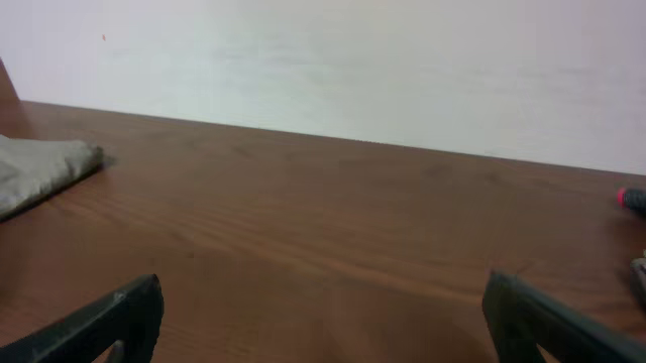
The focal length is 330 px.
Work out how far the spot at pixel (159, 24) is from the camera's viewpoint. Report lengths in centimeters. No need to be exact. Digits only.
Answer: 63
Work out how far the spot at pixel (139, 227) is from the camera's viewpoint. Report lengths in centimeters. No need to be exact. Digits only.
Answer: 39
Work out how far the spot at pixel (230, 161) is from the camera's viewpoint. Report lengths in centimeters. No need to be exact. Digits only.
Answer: 54
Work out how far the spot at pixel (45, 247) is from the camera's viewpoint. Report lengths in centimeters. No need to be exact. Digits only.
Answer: 36
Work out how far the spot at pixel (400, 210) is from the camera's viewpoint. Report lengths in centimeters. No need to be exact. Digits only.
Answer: 42
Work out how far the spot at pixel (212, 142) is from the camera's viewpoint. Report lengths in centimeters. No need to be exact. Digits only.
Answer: 61
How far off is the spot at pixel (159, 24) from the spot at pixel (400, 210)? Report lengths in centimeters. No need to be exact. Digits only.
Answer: 58
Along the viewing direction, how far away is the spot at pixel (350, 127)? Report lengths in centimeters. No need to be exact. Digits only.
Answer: 61
